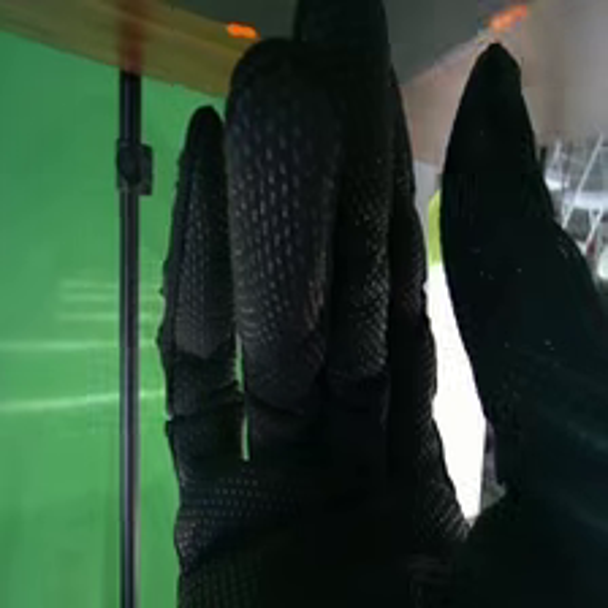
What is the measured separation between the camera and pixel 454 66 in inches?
10.51

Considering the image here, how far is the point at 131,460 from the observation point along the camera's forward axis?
34.7 centimetres

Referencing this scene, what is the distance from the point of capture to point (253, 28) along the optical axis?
241 mm

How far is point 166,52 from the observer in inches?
11.26

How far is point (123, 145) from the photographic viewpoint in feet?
1.072

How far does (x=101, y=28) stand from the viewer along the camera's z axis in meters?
0.255

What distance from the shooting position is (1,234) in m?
0.780

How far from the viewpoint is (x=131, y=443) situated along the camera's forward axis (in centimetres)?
34.6
